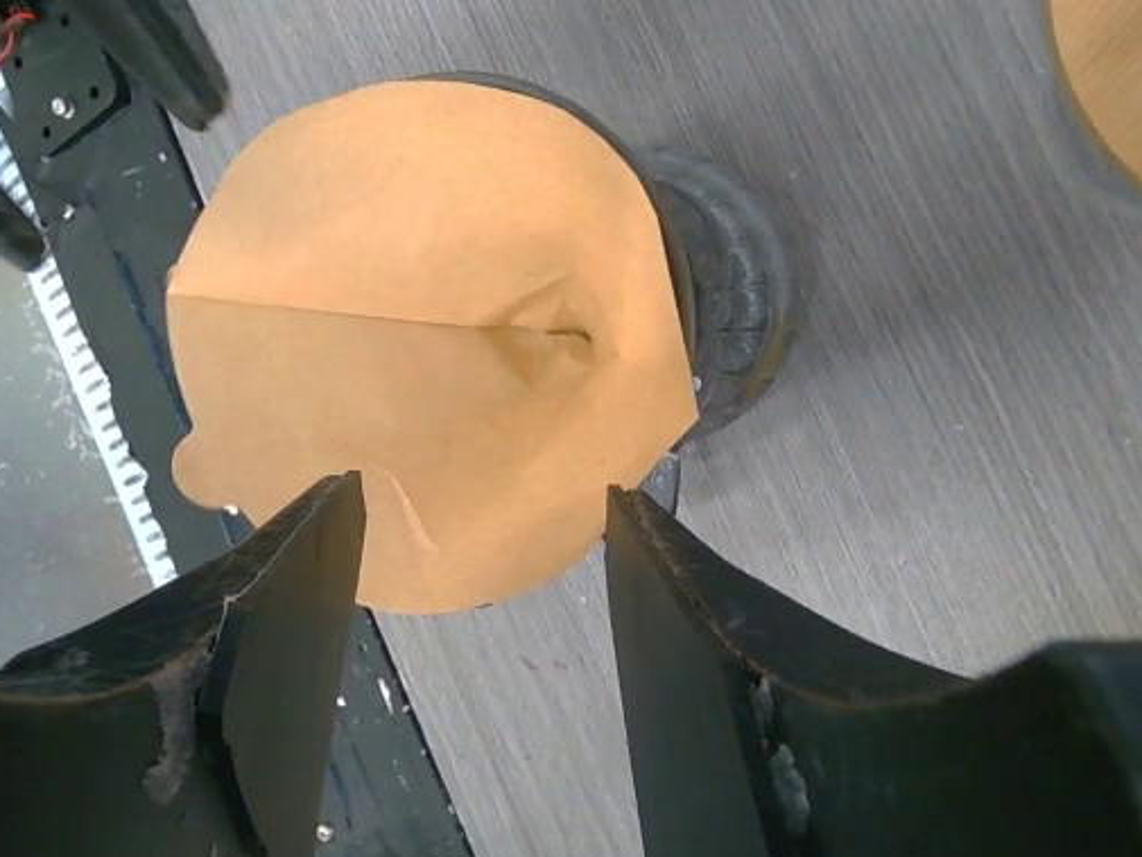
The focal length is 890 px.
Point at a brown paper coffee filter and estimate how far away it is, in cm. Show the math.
Position in the image: (419, 297)
Edge pixels: (419, 81), (441, 610)
Span in pixels = √((441 − 419)² + (610 − 81)²) = 529 px
True span ≈ 10.3 cm
Distance from the camera = focal length × true span / span in pixels = 890 × 10.3 / 529 = 17.3 cm
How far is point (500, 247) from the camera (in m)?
0.166
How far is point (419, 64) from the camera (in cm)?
37.3
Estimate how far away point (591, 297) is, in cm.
16.2
